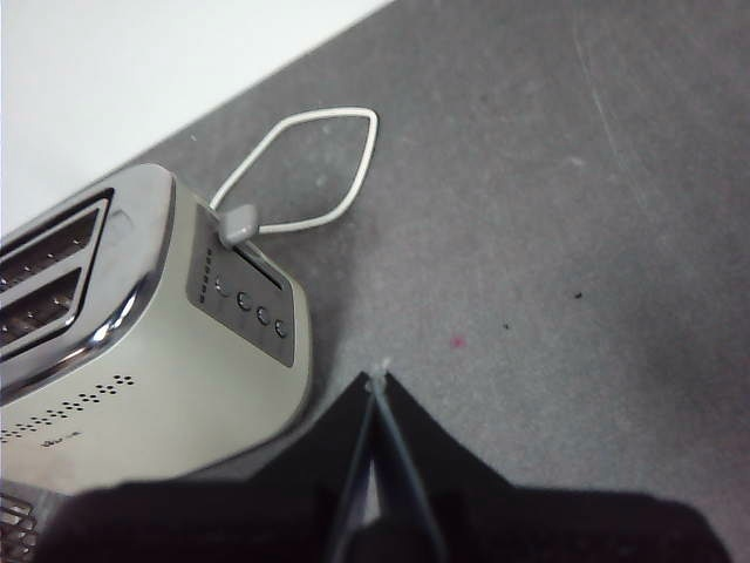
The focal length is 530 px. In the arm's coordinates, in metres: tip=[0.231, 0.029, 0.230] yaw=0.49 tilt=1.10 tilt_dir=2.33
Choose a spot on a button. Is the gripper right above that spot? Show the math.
Button: pixel (244, 302)
Where the gripper would land: (569, 549)
Offset right in the picture ≈ -0.159 m
Offset up in the picture ≈ 0.144 m
Picture right, in the arm's axes = (cos(yaw), sin(yaw)) = (cos(0.49), sin(0.49)) = (0.882, 0.471)
Picture up, in the arm's axes = (-sin(yaw), cos(yaw)) = (-0.471, 0.882)
Move = offset right × picture right + offset up × picture up = -0.159 × (0.882, 0.471) + 0.144 × (-0.471, 0.882) = (-0.208, 0.052) m
Target = tip + move = (0.231, 0.029) + (-0.208, 0.052) = (0.023, 0.081) m
Distance to move = √((-0.208)² + 0.052²) = 0.214 m
Lined up (within 0.02 m)? 0.214 ≥ 0.02, so no
